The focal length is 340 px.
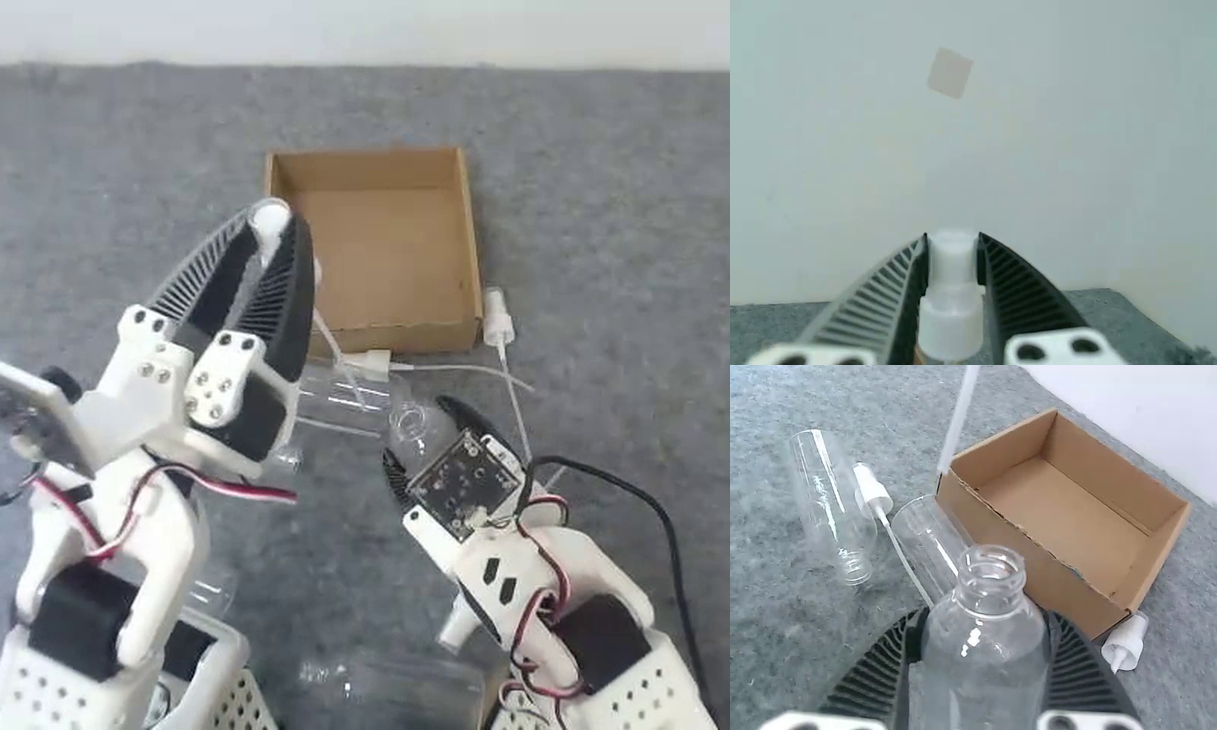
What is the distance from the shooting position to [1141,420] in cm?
41.6

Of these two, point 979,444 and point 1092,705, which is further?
point 979,444

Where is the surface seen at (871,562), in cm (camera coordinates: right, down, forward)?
(-7.5, 1.0, 23.6)

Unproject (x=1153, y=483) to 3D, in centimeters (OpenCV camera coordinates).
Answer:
(15.5, -5.8, 30.9)

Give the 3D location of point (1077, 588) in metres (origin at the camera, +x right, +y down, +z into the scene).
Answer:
(0.064, 0.027, 0.229)

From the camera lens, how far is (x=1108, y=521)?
338 millimetres

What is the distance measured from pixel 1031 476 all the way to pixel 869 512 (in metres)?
0.170

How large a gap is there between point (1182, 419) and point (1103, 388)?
101 millimetres

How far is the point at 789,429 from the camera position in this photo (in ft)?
0.943

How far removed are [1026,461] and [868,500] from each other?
177mm

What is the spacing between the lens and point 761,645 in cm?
18.8

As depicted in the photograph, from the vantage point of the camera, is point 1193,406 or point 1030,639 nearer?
point 1030,639

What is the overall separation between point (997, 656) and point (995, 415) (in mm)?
335

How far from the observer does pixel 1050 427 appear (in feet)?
1.124

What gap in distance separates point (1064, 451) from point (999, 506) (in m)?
0.098

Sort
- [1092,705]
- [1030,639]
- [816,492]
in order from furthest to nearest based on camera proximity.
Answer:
1. [816,492]
2. [1030,639]
3. [1092,705]

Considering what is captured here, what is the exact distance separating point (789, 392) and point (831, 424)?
0.055m

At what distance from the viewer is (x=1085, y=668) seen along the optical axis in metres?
0.095

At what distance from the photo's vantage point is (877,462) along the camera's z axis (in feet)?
0.962

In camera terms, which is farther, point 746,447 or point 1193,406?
point 1193,406

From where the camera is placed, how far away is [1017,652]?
0.115 metres

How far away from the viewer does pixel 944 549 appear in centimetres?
24.5

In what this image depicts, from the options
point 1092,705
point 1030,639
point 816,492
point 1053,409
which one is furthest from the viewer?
point 1053,409
